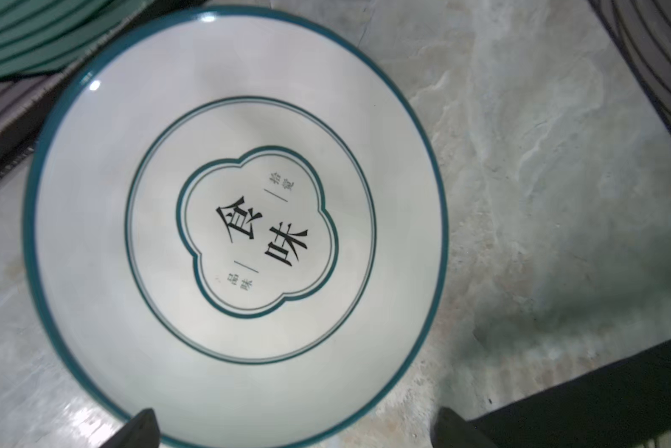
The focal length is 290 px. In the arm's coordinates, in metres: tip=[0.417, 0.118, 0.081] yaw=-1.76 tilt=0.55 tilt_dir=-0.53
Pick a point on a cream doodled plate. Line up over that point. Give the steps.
Cream doodled plate: at (238, 241)
Where the gripper would land: (269, 361)
Gap right in the image: about -0.017 m
Gap up in the image: about 0.061 m
Image right, in the arm's axes = (cos(yaw), sin(yaw)) = (cos(-1.76), sin(-1.76)) = (-0.188, -0.982)
Image up, in the arm's axes = (-sin(yaw), cos(yaw)) = (0.982, -0.188)
Move = gap right * image right + gap up * image up = -0.017 * (-0.188, -0.982) + 0.061 * (0.982, -0.188) = (0.063, 0.005) m
New position = tip + move = (0.417, 0.118) + (0.063, 0.005) = (0.480, 0.123) m
Distance to move = sqrt(0.063^2 + 0.005^2) = 0.063 m
Lined up before the move (within 0.02 m)? 0.063 >= 0.02, so no
